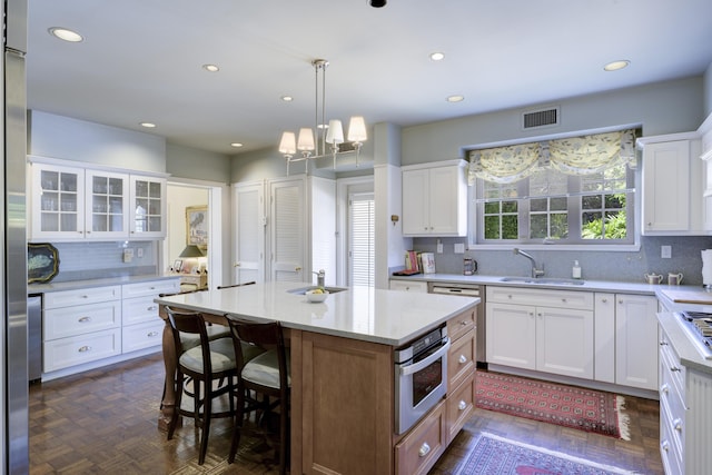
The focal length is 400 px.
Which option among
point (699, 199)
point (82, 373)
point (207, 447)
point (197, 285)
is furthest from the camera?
point (197, 285)

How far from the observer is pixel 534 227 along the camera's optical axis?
4.25 meters

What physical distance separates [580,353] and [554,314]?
375mm

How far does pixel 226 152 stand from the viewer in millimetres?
6020

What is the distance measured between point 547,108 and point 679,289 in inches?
75.9

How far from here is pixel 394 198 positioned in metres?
4.53

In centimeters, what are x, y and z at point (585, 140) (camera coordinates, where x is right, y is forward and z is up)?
(222, 384, 94)

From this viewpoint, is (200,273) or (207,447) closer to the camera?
(207,447)

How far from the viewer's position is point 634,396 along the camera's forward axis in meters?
3.28

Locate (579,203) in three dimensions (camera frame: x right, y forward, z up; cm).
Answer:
(226, 403, 35)

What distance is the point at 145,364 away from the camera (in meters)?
4.20

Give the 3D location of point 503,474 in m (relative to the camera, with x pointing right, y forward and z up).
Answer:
(0.82, 2.21, -1.32)

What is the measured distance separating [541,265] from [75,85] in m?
4.62

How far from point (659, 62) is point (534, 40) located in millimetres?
1111

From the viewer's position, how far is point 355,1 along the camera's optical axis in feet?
7.14

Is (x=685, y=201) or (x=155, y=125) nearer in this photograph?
(x=685, y=201)

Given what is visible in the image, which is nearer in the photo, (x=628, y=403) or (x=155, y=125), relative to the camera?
(x=628, y=403)

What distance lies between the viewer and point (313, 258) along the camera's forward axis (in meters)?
5.25

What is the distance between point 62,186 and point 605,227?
18.0 ft

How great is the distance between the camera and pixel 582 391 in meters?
3.39

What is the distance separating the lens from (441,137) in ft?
14.6

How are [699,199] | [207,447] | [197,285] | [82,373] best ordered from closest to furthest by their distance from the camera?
1. [207,447]
2. [699,199]
3. [82,373]
4. [197,285]

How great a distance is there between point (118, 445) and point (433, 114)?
388 cm
